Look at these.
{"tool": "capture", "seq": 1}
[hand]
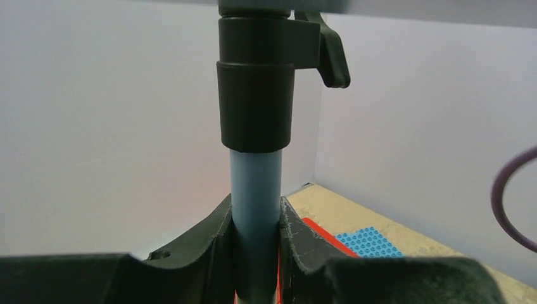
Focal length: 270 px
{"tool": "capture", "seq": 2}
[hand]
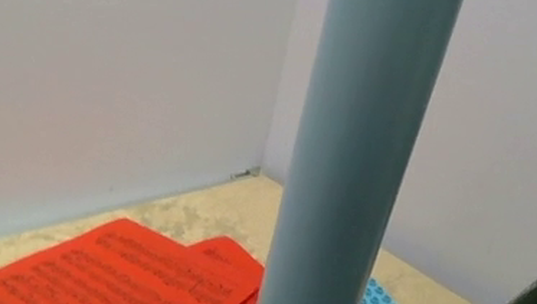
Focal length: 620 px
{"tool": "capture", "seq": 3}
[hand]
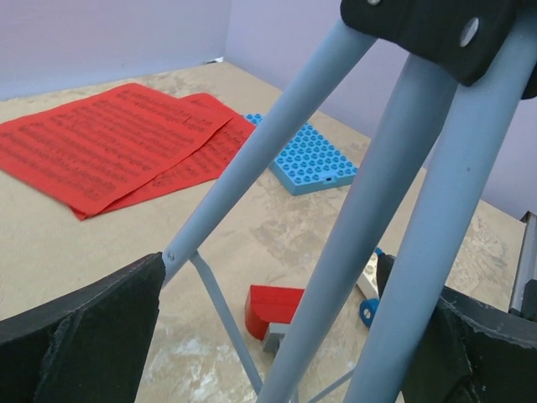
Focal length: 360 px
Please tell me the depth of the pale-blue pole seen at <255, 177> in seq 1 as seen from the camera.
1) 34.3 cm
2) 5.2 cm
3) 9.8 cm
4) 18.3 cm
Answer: 3
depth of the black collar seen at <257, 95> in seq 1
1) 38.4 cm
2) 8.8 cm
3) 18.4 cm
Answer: 2
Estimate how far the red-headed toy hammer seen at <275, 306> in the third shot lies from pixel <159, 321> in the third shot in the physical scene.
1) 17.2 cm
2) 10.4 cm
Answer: 2
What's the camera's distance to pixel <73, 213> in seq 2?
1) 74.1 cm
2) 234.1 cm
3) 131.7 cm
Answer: 1
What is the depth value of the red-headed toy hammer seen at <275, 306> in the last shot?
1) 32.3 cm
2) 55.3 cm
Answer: 1
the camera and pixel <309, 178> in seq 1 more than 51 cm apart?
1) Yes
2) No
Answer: 1
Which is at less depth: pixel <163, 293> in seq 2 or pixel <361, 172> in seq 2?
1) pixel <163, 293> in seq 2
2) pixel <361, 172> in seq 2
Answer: 2
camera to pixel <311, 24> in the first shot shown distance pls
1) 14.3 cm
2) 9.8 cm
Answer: 2
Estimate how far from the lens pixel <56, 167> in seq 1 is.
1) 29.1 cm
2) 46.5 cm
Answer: 2
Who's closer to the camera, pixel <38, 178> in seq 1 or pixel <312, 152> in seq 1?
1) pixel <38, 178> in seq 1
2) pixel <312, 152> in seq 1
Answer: 1
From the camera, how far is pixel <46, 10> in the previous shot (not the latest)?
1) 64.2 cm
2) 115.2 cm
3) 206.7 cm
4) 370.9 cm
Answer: 1
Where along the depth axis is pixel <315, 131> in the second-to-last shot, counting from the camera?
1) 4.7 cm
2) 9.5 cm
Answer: 2
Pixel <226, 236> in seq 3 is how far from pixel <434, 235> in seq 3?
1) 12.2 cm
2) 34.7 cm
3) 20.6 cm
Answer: 2
